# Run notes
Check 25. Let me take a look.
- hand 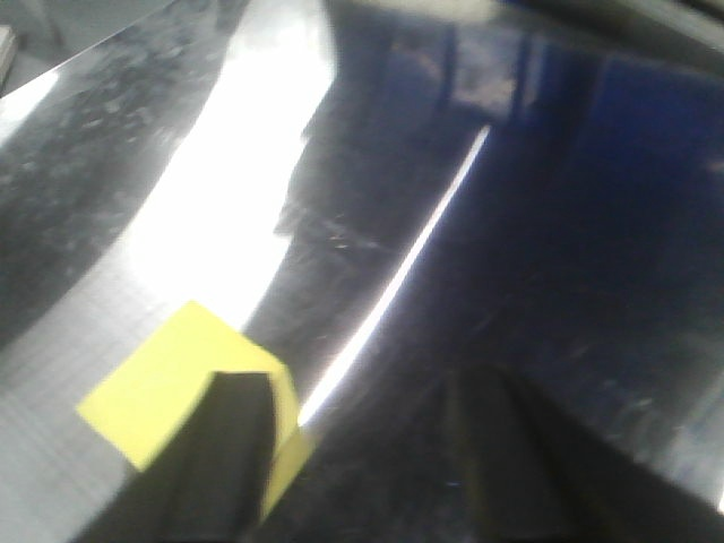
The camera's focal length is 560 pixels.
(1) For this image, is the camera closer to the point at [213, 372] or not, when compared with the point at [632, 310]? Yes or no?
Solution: Yes
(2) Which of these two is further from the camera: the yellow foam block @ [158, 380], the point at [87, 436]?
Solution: The point at [87, 436]
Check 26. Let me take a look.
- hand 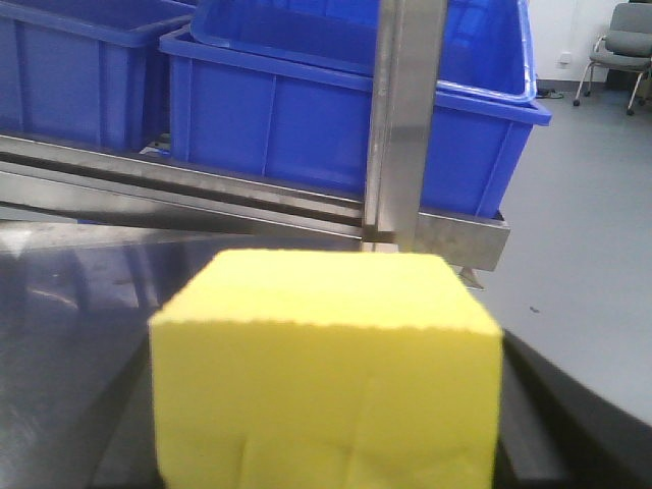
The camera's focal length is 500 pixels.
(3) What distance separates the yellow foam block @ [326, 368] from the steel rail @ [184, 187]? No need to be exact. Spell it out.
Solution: Sixty centimetres
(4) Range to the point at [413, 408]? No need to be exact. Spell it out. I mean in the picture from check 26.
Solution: Eight centimetres
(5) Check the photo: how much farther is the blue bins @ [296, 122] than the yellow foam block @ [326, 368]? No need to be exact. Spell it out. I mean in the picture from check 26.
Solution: Fifty-five centimetres
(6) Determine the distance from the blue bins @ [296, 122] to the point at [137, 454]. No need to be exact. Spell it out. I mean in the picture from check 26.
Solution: Fifty-seven centimetres
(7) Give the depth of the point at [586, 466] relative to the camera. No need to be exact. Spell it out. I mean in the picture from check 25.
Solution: Seven centimetres
